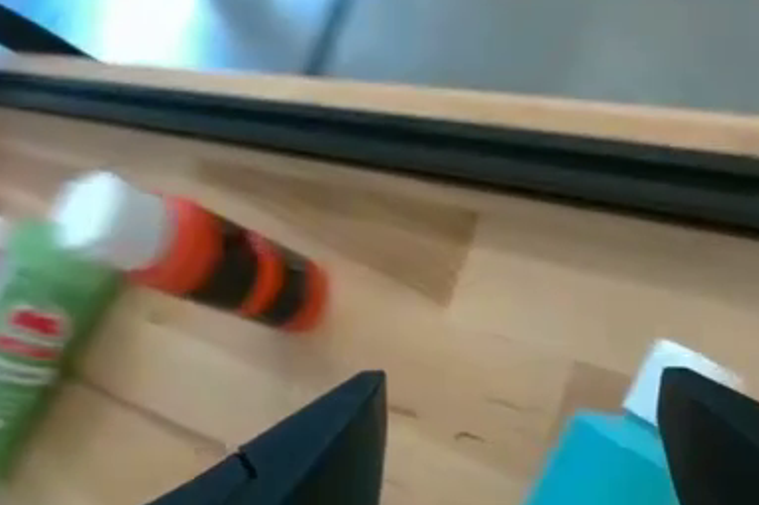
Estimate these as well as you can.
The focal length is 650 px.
The width of the white cap seen at (111, 218) is 25 millimetres.
The white cap seen at (111, 218) appears at a camera distance of 191 millimetres.
The real-world length of the white cap seen at (111, 218) comes to approximately 37 millimetres.
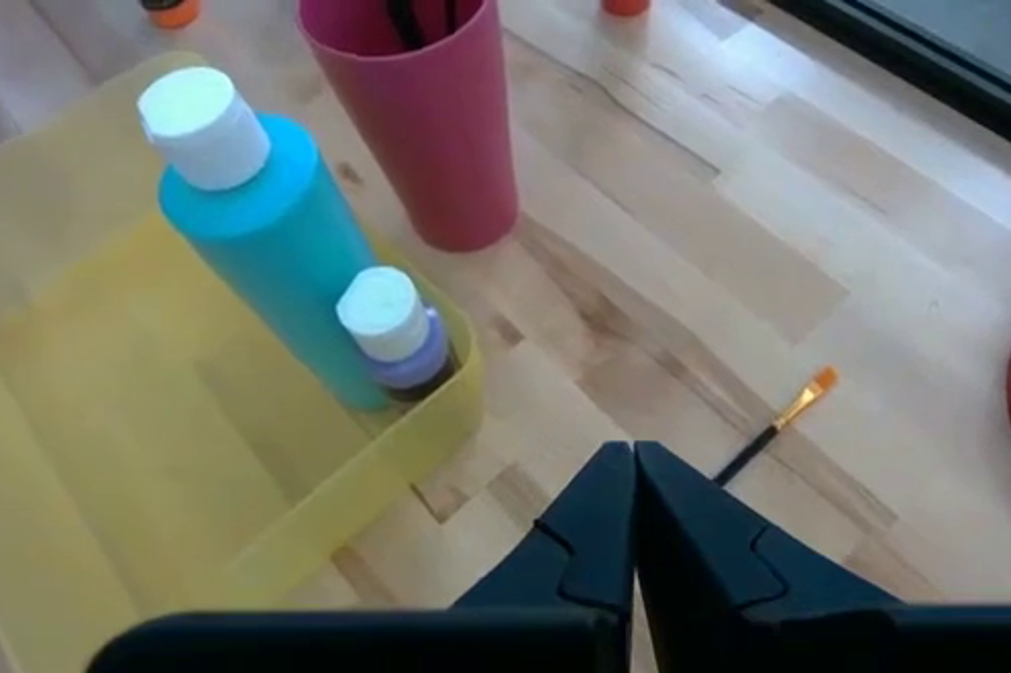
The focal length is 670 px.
The width of the smaller bottle seen at (392, 323) is 26 millimetres.
The magenta cup seen at (424, 94) appears at a camera distance of 250 millimetres.
